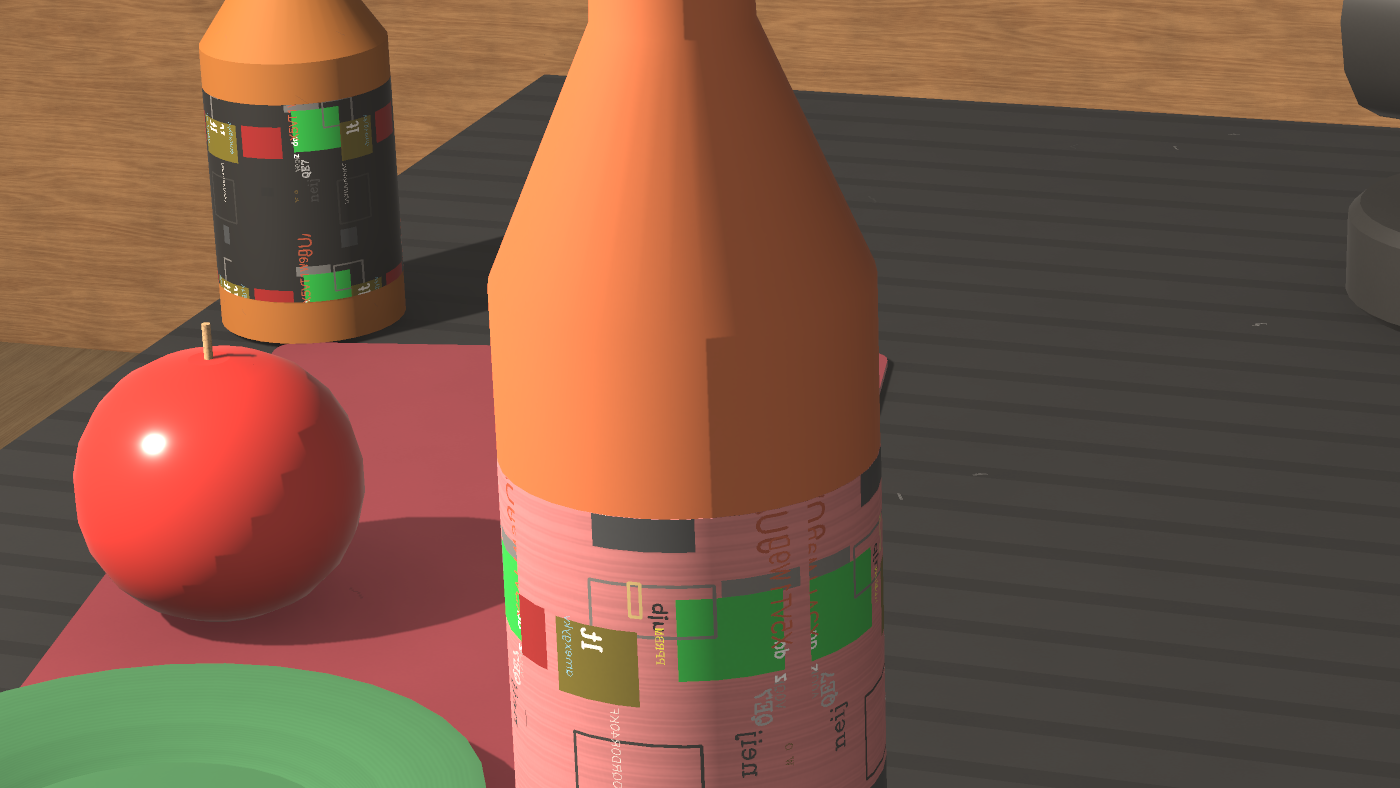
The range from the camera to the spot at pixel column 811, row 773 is 69.5 cm.
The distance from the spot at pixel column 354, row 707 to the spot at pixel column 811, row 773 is 24.7 cm.
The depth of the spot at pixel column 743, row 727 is 68.5 cm.
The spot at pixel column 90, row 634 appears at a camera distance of 99.8 cm.
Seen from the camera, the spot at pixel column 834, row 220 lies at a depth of 67.5 cm.
